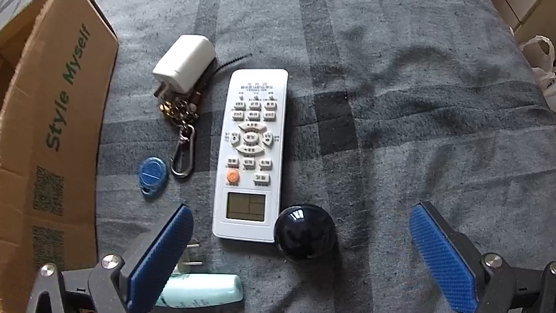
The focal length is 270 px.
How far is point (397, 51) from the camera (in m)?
0.230
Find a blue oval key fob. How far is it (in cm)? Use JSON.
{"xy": [152, 176], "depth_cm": 18.8}
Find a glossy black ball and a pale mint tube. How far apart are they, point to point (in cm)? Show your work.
Glossy black ball: pixel (304, 232), depth ≈ 14.6 cm
Pale mint tube: pixel (201, 290), depth ≈ 14.1 cm
Offset in the image plane ≈ 8.2 cm
Depth offset = 14.6 − 14.1 = 0.5 cm
Distance = √(offset in the image plane² + depth offset²) = √(8.2² + 0.5²) = 8.2 cm
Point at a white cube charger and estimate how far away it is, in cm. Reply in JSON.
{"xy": [185, 64], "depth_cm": 20.7}
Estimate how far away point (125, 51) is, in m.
0.245
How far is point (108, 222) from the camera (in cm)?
17.4
